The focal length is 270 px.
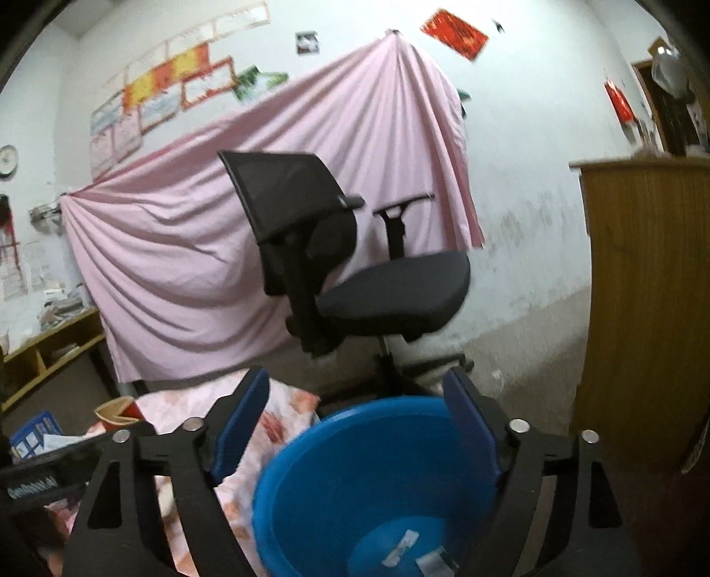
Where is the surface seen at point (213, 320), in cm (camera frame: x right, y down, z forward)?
(-56.7, 9.9, 101.4)

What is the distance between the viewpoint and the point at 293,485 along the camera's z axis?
0.818 feet

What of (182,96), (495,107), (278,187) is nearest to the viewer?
(278,187)

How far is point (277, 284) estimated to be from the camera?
2.157 feet

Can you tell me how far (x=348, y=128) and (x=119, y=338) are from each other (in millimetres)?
1392

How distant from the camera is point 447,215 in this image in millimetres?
1003

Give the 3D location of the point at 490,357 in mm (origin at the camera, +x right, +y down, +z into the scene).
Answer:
(594, 266, 1045)

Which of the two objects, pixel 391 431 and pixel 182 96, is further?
pixel 182 96

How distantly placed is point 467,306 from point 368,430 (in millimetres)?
1026

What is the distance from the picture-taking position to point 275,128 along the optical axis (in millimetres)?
894

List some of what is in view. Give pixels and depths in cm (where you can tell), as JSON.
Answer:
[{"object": "black office chair", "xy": [392, 294], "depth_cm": 55.6}, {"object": "hanging pink sheet", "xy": [199, 248], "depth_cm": 95.9}, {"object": "low wooden shelf", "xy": [49, 350]}, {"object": "wooden cabinet", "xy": [648, 320]}]

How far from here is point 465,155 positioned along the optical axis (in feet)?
2.834

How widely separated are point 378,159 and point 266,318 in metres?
0.770

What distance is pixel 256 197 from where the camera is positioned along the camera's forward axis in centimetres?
62.7

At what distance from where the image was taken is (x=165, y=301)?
975 millimetres

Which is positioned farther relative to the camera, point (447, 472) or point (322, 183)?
point (322, 183)

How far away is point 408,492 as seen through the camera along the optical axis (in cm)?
33.6

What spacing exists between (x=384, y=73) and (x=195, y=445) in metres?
1.306
